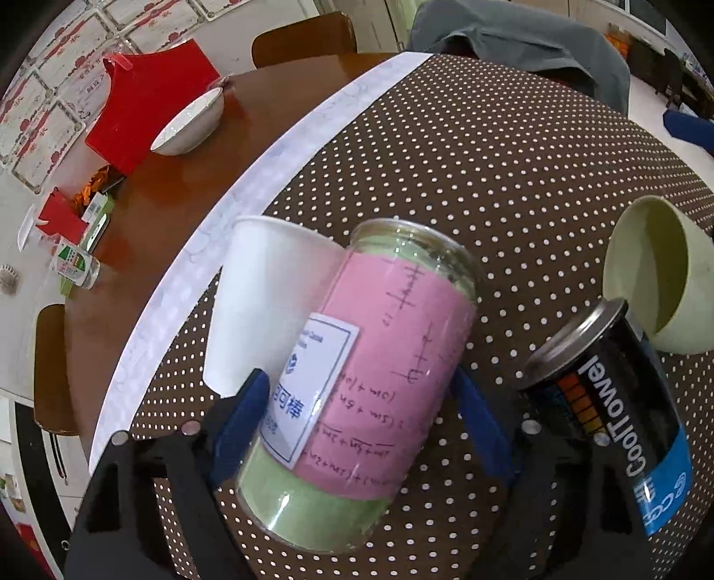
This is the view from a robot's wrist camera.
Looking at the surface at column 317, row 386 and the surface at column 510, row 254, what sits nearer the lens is the surface at column 317, row 386.
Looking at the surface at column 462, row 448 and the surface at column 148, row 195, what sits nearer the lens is the surface at column 462, row 448.
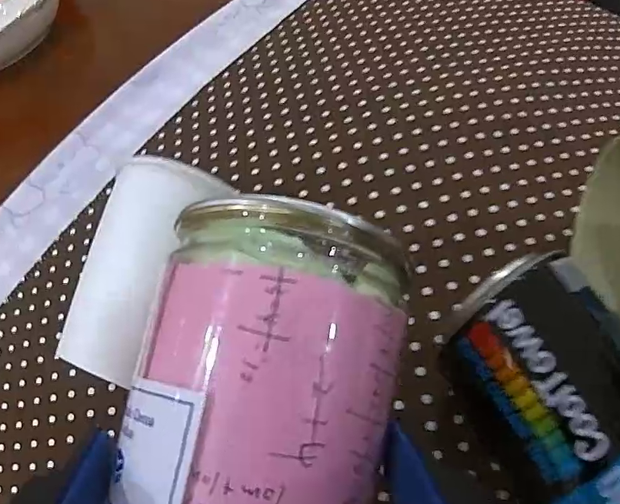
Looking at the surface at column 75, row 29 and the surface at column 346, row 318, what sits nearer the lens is the surface at column 346, row 318.
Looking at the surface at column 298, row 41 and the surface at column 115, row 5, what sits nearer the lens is the surface at column 298, row 41.
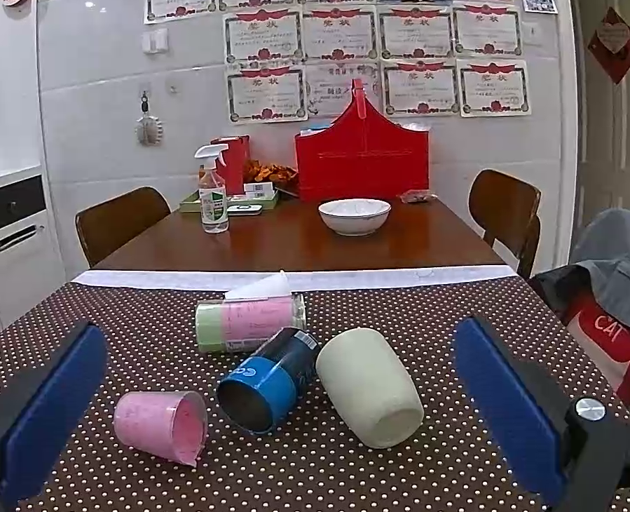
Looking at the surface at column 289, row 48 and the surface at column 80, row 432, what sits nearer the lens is the surface at column 80, row 432.
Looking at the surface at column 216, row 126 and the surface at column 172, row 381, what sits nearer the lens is the surface at column 172, row 381.
